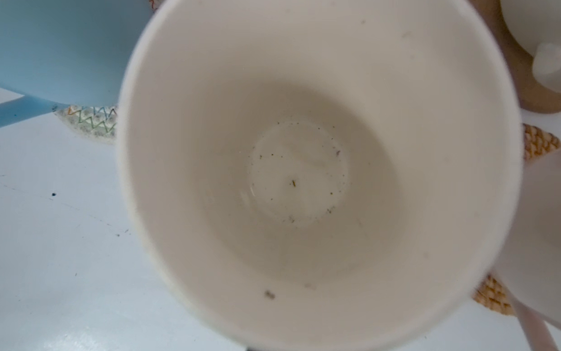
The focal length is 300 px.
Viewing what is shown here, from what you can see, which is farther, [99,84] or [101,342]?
[101,342]

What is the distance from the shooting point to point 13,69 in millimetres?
111

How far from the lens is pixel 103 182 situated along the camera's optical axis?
191 millimetres

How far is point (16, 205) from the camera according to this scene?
7.55 inches

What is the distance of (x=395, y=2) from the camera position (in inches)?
2.70

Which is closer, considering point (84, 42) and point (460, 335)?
point (84, 42)

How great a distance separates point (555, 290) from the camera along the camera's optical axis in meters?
0.111

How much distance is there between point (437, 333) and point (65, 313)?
0.704ft

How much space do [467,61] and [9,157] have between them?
24.4 cm

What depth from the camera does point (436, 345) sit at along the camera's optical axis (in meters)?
0.179

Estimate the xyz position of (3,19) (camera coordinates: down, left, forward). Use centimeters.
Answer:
(-4.2, 8.0, 9.0)

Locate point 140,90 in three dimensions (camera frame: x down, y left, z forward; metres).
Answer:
(-0.016, 0.028, 0.062)

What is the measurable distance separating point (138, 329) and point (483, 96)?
19.9 cm

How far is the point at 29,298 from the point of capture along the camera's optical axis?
0.187m

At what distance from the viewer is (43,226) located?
0.190 m

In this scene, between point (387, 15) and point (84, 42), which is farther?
point (84, 42)

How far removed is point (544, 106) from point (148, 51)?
232mm

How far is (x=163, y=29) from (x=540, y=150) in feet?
0.725

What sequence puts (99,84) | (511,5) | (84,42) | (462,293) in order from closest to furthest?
(462,293), (84,42), (99,84), (511,5)

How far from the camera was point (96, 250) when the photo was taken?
18.8cm

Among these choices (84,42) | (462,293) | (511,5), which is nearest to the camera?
(462,293)

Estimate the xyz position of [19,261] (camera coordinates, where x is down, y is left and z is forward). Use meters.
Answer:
(0.045, 0.150, 0.189)

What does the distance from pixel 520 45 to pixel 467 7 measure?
0.177m
